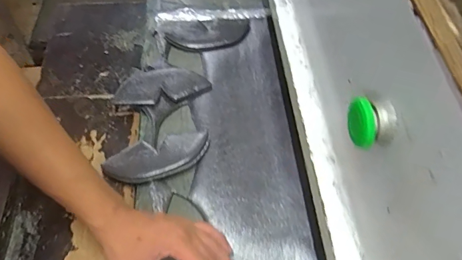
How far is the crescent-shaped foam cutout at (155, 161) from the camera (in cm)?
50.7
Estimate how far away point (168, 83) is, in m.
0.564
